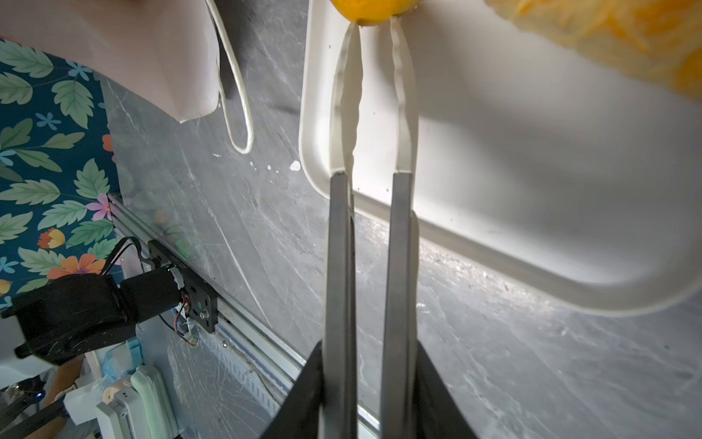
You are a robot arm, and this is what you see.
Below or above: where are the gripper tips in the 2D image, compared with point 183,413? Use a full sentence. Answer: In the 2D image, the gripper tips are above point 183,413.
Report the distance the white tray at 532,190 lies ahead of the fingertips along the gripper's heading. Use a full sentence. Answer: The remaining forward travel before the fingers are even with the white tray at 532,190 is 5.5 centimetres.
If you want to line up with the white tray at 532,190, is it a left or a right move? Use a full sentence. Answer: Relative to the end effector, the white tray at 532,190 falls on the right.
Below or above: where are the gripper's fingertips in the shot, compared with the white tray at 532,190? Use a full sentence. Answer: The gripper's fingertips appear below the white tray at 532,190 in the shot.
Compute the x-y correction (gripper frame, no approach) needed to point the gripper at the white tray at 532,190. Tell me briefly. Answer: Move 8.6 centimetres right and 4.0 centimetres up.
